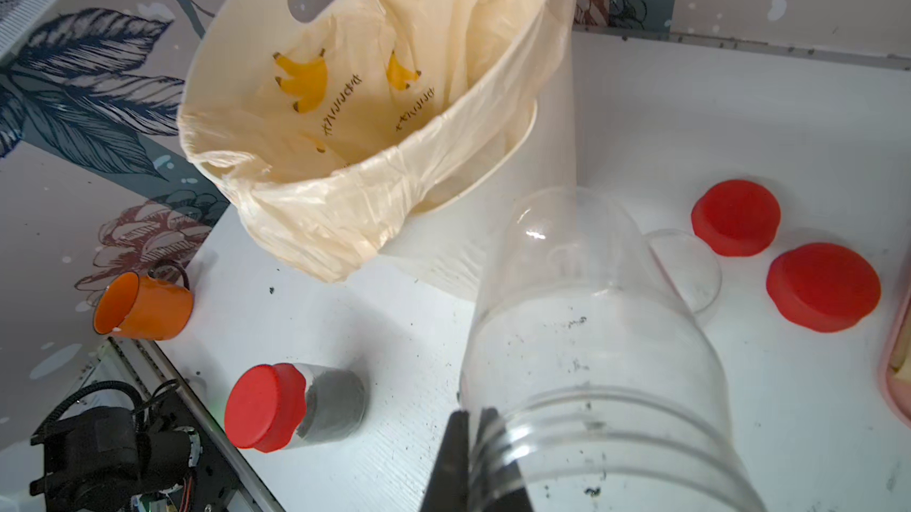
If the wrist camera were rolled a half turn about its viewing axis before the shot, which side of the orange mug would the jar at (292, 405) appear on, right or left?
left

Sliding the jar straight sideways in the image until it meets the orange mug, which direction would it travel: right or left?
left

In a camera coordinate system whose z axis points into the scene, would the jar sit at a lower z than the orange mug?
yes

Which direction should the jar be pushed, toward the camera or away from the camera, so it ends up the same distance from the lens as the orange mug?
away from the camera

